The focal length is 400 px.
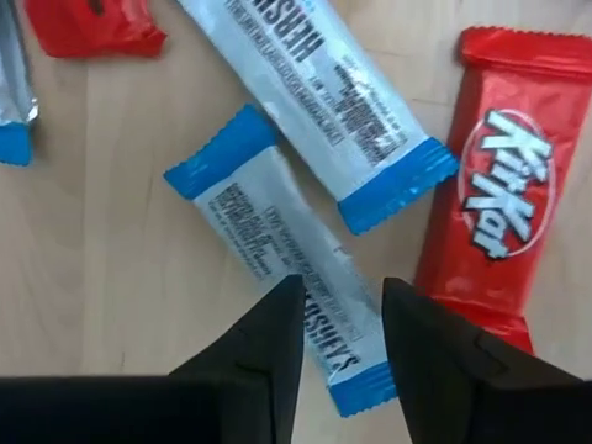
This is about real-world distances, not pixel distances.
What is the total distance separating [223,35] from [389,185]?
57 mm

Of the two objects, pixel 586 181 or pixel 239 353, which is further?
pixel 586 181

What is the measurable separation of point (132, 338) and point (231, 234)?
5.6cm

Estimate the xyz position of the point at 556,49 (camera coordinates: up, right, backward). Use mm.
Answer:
(43, 66, -98)

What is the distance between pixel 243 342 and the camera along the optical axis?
0.07m

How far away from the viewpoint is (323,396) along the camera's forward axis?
13.5 cm

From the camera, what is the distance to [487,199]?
10.6 centimetres

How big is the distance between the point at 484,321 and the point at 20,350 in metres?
0.16

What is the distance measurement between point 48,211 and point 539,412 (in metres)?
0.14

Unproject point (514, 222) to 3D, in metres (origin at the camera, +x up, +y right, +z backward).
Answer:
(0.000, 0.059, -0.106)

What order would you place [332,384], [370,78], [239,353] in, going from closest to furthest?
[239,353], [370,78], [332,384]

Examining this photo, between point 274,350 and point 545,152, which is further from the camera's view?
point 545,152

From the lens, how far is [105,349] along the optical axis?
14.0 cm

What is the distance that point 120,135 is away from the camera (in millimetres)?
122

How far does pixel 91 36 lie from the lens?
106mm

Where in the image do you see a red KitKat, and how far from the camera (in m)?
(509, 202), 0.105 m

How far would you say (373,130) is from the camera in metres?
0.10

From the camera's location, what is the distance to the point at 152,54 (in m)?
0.11
